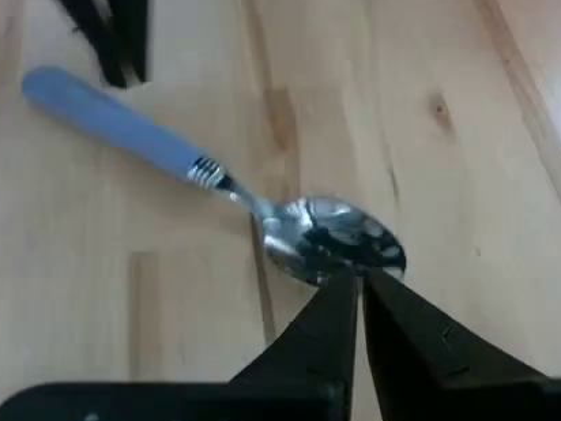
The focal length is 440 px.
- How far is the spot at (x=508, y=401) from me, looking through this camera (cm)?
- Maybe 4.1 centimeters.
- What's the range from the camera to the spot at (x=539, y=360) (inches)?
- Maybe 5.5 inches.
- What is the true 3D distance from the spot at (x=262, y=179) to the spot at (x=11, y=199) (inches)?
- ~3.5 inches
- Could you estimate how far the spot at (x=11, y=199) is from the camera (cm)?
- I'd estimate 16.9 centimeters.
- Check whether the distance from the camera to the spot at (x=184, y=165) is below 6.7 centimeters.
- no
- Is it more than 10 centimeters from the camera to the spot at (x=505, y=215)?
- yes
